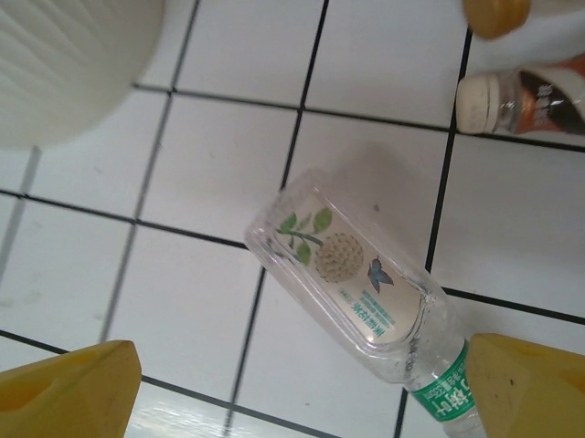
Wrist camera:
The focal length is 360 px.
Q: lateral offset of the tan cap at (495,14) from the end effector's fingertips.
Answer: 0.113 m right
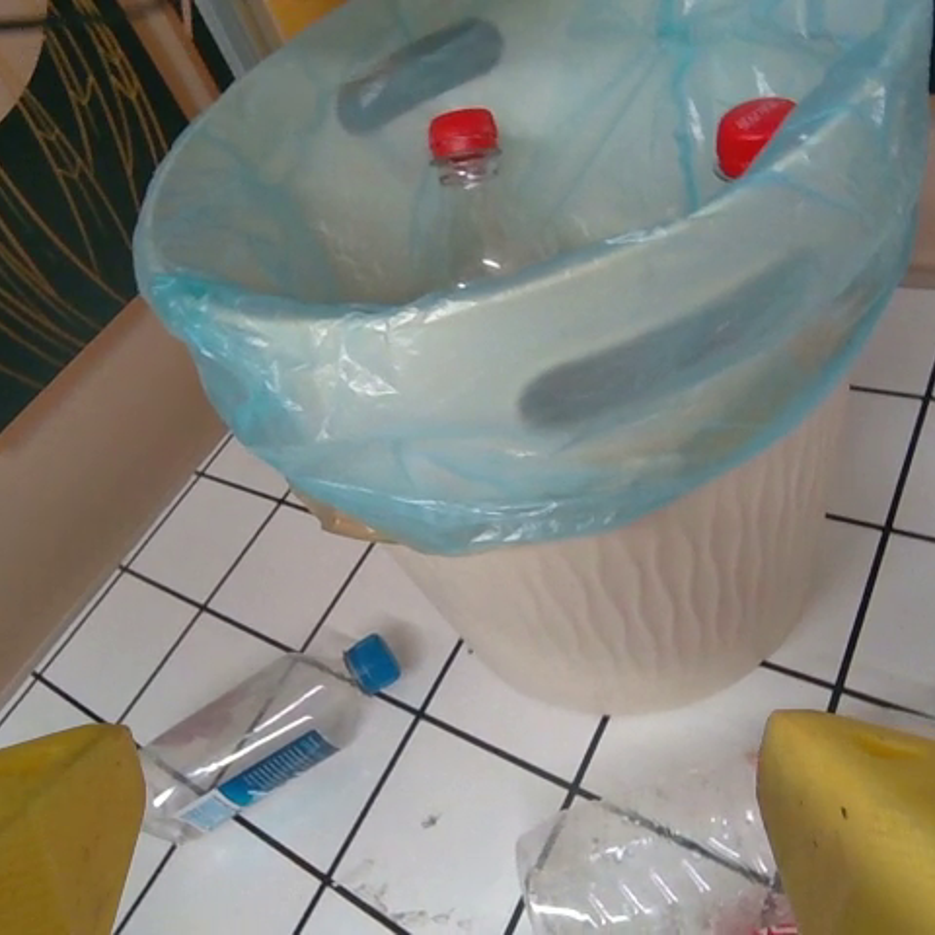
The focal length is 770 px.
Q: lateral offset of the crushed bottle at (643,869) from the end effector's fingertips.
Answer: 0.099 m right
